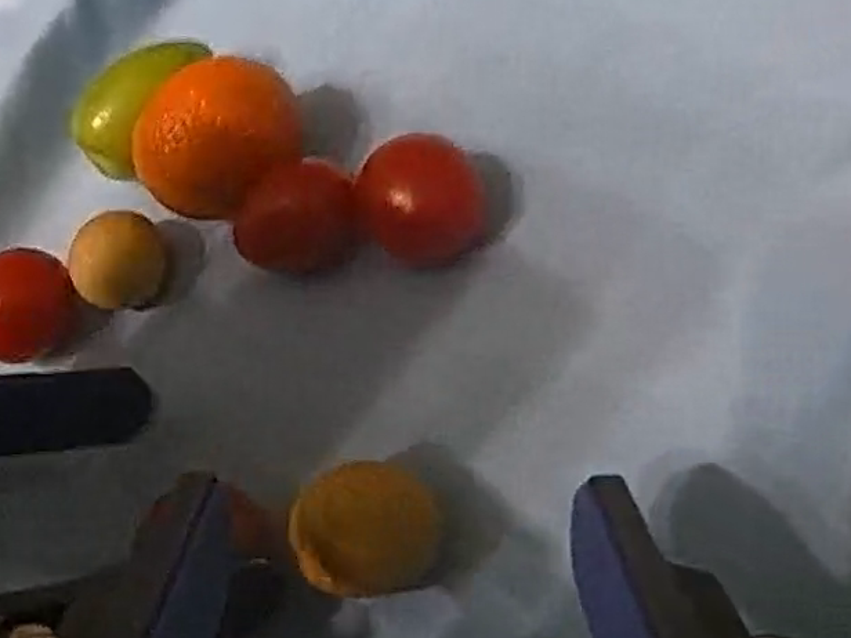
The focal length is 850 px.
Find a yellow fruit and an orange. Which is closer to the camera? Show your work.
Yellow fruit: pixel (365, 529), depth ≈ 13.7 cm
Orange: pixel (218, 118), depth ≈ 18.7 cm
Depths: 13.7 < 18.7
Closer: yellow fruit
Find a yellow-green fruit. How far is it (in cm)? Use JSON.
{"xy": [104, 118], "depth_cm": 21.5}
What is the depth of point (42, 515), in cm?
18.8
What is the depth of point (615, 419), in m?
0.153
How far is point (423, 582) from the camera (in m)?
0.149
